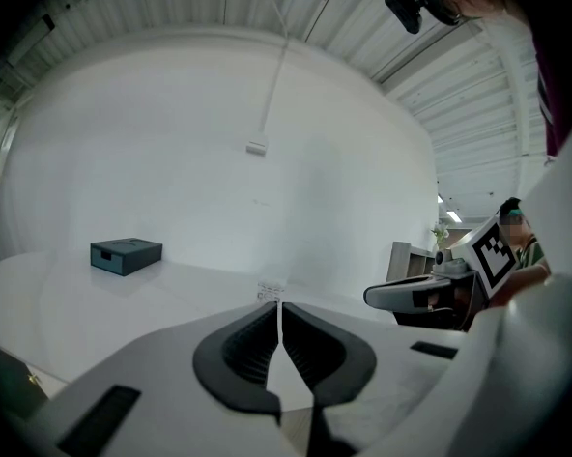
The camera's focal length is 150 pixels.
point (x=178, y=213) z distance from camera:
51.4 centimeters
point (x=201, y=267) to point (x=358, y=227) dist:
83.4 centimeters
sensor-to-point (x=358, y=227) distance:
80.3 centimeters
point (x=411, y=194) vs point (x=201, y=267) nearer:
Point (x=201, y=267)
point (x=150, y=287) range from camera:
27.7 centimeters
